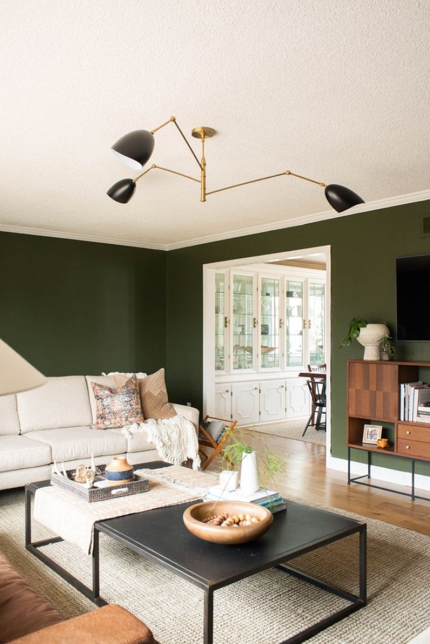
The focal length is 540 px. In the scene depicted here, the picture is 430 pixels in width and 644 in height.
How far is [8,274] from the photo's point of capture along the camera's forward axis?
5.98 meters

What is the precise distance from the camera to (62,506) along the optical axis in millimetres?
2816

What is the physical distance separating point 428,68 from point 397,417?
278 cm

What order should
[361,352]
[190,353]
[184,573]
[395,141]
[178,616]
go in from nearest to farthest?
1. [184,573]
2. [178,616]
3. [395,141]
4. [361,352]
5. [190,353]

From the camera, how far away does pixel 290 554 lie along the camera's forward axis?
218cm

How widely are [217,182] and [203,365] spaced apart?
3.02m

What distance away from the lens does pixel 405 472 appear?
15.1ft

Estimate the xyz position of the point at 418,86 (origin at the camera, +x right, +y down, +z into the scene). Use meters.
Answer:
(0.97, -1.12, 2.56)

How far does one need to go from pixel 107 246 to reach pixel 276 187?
10.1 feet

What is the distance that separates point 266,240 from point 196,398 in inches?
88.2

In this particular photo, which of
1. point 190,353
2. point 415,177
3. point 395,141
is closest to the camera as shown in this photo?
point 395,141

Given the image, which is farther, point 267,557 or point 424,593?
point 424,593

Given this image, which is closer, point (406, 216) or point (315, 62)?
point (315, 62)

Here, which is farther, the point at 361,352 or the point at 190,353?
the point at 190,353

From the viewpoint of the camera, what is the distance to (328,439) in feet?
17.2

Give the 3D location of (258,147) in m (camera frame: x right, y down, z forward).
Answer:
(0.28, -1.11, 3.42)

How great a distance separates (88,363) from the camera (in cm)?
656

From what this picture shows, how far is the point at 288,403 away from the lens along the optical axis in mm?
8125

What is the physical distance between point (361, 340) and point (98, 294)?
3.41 m

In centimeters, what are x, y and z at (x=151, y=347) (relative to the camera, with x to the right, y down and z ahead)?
(-84, 34, 718)

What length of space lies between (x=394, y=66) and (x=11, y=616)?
101 inches

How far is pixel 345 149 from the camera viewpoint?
3.44m

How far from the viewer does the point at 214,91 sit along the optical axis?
2.62 meters
